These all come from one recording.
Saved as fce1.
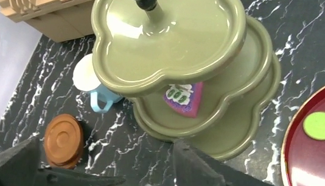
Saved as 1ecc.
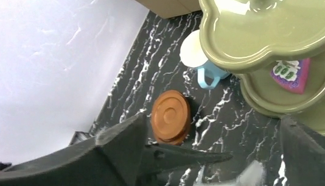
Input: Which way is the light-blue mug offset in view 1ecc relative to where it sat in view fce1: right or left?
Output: right
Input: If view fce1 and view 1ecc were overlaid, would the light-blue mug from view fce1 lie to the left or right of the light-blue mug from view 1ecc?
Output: left
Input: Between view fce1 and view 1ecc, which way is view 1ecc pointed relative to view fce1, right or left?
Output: left
